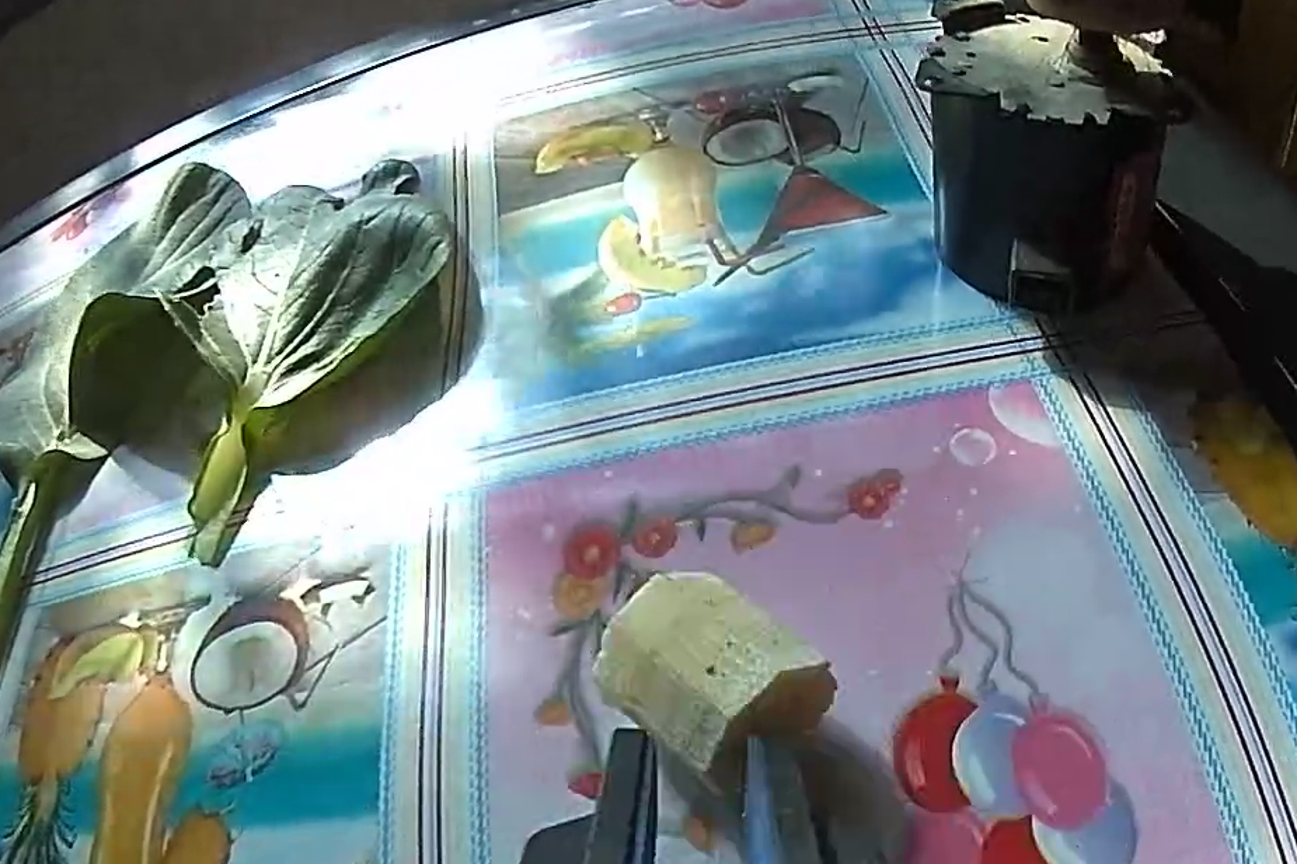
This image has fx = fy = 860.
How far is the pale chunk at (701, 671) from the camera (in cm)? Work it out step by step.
Actual size ≈ 3.0 cm
Endpoints: (620, 610), (787, 735)
Size in pixels = √((787 - 620)² + (735 - 610)²) = 209 px
Depth = focal length · actual size / size in pixels = 860 · 3.0 / 209 = 12.3 cm
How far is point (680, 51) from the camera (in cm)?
26.6
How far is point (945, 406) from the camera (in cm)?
18.0
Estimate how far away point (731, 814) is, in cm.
13.8
